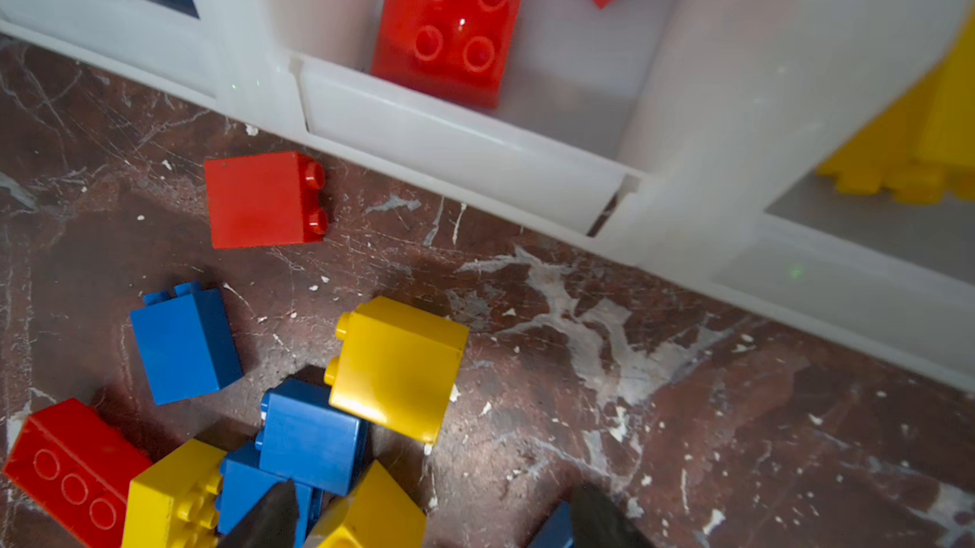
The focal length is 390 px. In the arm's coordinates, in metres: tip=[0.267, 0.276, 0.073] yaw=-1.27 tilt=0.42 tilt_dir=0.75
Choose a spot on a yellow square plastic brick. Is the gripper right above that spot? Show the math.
Yellow square plastic brick: pixel (394, 371)
Spot straight below the gripper: (444, 432)
Offset right in the picture ≈ -0.017 m
Offset up in the picture ≈ 0.018 m
Picture right, in the arm's axes = (cos(yaw), sin(yaw)) = (cos(-1.27), sin(-1.27)) = (0.296, -0.955)
Picture up, in the arm's axes = (-sin(yaw), cos(yaw)) = (0.955, 0.296)
Move = offset right * picture right + offset up * picture up = -0.017 * (0.296, -0.955) + 0.018 * (0.955, 0.296) = (0.012, 0.022) m
Target = tip + move = (0.267, 0.276) + (0.012, 0.022) = (0.279, 0.298) m
Length of the move = sqrt(0.012^2 + 0.022^2) = 0.025 m
Lined up (within 0.02 m)? 0.025 >= 0.02, so no
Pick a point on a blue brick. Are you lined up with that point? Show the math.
Blue brick: pixel (183, 330)
Spot straight below the gripper: (444, 432)
Offset right in the picture ≈ -0.109 m
Offset up in the picture ≈ 0.023 m
Picture right, in the arm's axes = (cos(yaw), sin(yaw)) = (cos(-1.27), sin(-1.27)) = (0.296, -0.955)
Picture up, in the arm's axes = (-sin(yaw), cos(yaw)) = (0.955, 0.296)
Move = offset right * picture right + offset up * picture up = -0.109 * (0.296, -0.955) + 0.023 * (0.955, 0.296) = (-0.010, 0.111) m
Target = tip + move = (0.267, 0.276) + (-0.010, 0.111) = (0.257, 0.387) m
Length of the move = sqrt((-0.010)^2 + 0.111^2) = 0.111 m
Lined up (within 0.02 m)? 0.111 >= 0.02, so no
